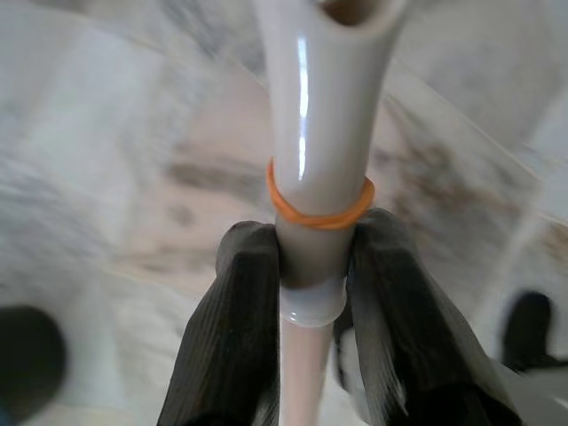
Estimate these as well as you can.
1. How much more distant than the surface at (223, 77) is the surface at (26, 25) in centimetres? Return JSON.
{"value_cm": 20.4}
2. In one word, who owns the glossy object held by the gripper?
Unknown
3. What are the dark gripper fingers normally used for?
Grasping and holding objects
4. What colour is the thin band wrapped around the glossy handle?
The thin band is orange.
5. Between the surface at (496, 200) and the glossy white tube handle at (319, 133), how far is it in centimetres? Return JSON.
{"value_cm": 64.3}
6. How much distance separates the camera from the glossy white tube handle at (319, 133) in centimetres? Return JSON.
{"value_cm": 6.3}
